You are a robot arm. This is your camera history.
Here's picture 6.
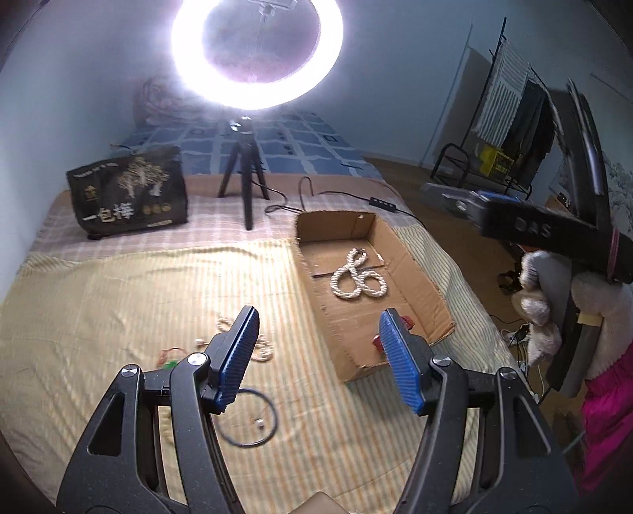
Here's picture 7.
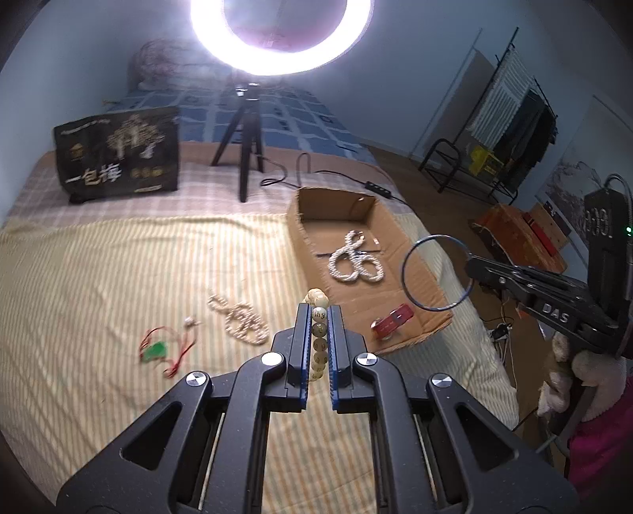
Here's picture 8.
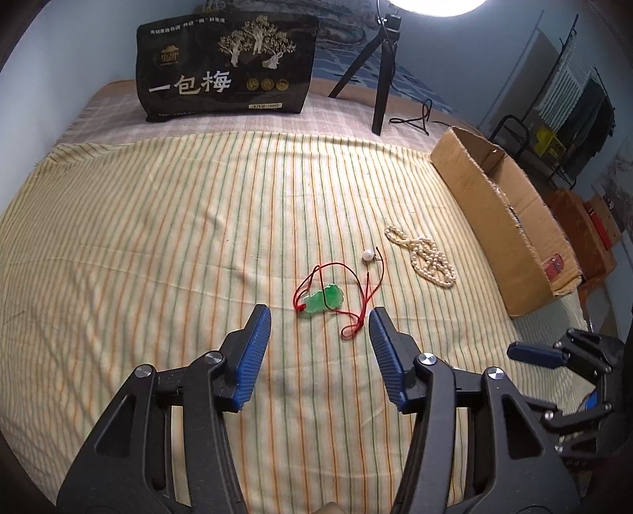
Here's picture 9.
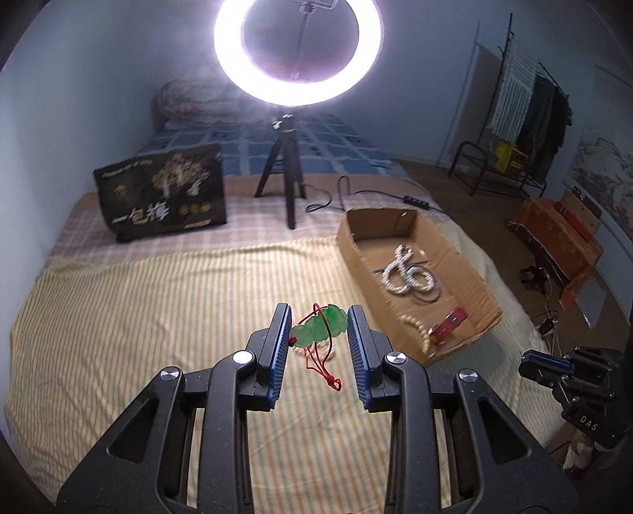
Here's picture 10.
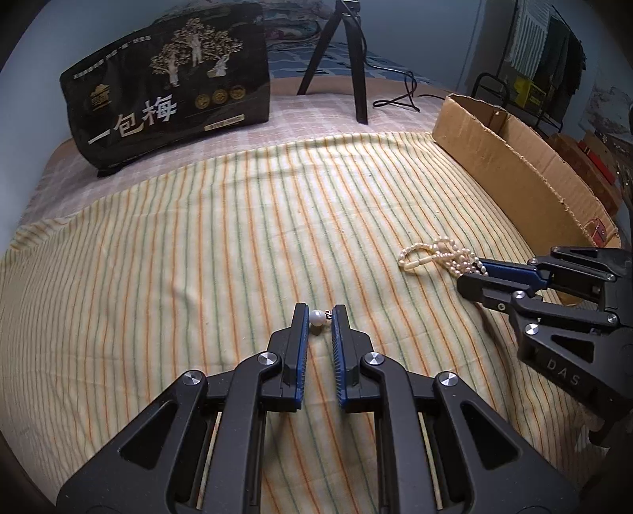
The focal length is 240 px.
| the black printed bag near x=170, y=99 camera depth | 18.4 cm. |
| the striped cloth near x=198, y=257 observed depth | 14.2 cm. |
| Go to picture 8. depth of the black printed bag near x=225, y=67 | 22.7 cm. |
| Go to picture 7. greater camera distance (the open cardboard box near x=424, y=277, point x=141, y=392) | The open cardboard box near x=424, y=277. |
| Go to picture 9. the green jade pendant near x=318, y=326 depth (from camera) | 12.4 cm. |
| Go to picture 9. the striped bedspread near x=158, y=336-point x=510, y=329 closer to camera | The striped bedspread near x=158, y=336. |
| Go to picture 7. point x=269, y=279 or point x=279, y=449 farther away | Point x=269, y=279. |
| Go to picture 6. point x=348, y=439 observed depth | 21.3 cm. |
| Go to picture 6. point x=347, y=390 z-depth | 25.9 cm. |
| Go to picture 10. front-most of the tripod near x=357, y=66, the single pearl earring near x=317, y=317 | The single pearl earring. |
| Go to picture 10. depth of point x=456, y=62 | 131.1 cm. |
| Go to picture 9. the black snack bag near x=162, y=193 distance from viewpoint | 34.0 cm. |
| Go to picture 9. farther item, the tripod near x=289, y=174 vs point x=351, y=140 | Point x=351, y=140. |
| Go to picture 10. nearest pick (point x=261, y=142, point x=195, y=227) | Point x=195, y=227. |
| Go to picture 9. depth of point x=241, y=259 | 36.0 cm. |
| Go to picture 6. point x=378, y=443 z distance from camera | 21.1 cm. |
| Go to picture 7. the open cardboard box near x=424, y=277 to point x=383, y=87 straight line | 176.3 cm. |
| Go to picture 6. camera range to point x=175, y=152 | 32.8 cm. |
